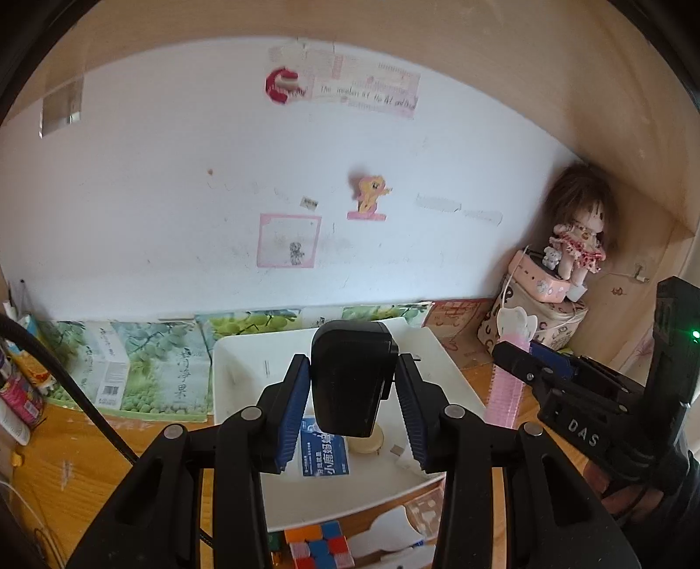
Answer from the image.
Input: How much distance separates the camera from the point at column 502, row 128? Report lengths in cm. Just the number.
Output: 28.3
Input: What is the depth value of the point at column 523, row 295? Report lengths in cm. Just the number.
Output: 40.3
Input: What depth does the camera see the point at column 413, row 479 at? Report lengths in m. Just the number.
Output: 0.279
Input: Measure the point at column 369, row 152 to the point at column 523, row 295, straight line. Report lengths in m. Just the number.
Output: 0.352
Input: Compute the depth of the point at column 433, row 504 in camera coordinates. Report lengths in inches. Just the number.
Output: 9.8
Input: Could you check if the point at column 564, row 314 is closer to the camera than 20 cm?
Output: no
